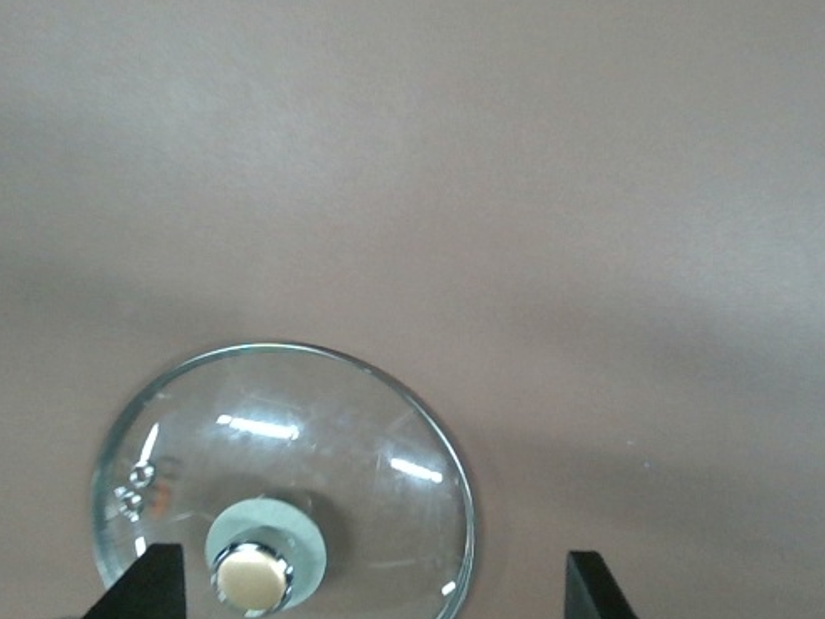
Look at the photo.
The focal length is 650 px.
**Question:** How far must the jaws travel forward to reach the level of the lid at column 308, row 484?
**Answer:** about 232 millimeters

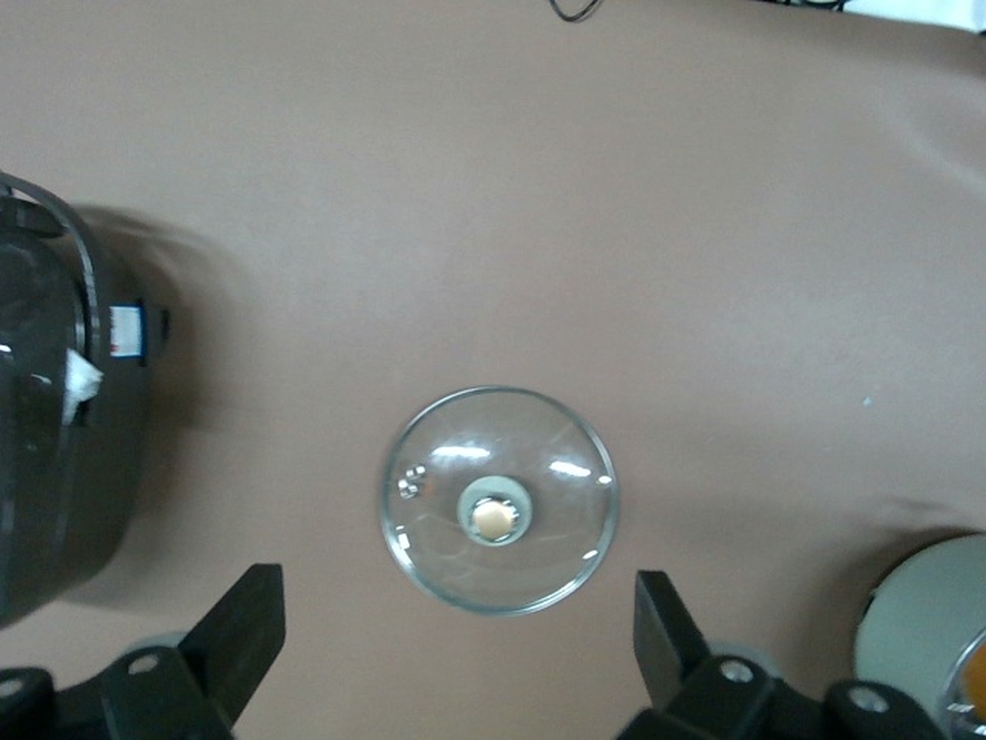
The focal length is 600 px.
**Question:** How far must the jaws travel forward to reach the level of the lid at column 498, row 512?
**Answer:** about 386 millimeters

